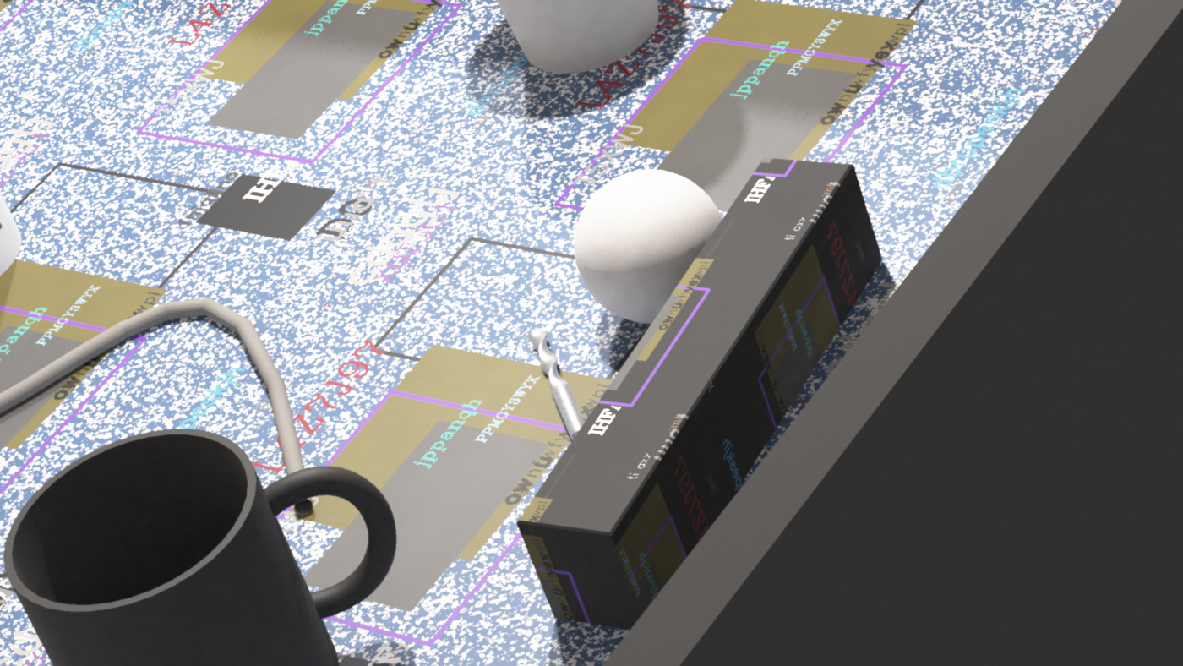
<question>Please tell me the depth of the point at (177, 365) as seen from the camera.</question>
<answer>1.50m</answer>
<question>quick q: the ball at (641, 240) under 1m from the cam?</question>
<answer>no</answer>
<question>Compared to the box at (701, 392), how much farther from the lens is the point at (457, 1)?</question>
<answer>0.33m</answer>
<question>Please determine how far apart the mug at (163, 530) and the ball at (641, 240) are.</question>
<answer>0.20m</answer>
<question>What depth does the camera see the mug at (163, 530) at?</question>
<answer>1.35m</answer>
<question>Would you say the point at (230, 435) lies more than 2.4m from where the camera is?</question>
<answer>no</answer>
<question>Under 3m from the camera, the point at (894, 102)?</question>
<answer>yes</answer>
